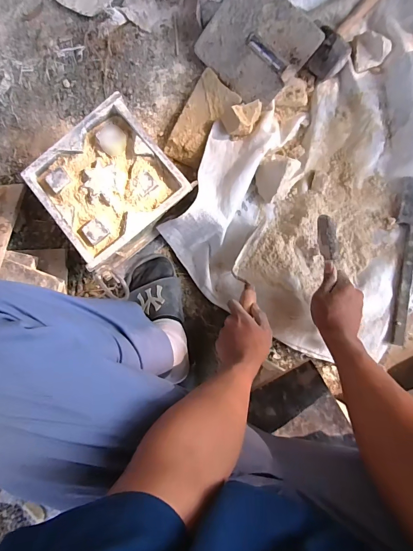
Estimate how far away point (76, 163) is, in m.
0.577
